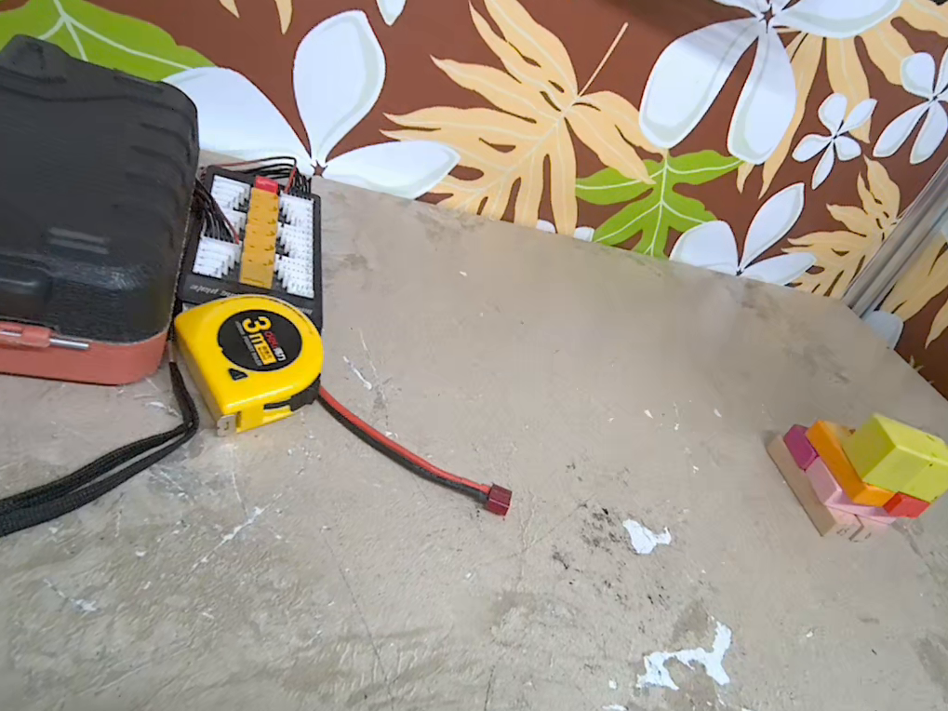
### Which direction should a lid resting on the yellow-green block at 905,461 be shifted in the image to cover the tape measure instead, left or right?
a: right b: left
b

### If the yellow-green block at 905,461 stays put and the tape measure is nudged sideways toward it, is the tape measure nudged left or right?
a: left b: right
b

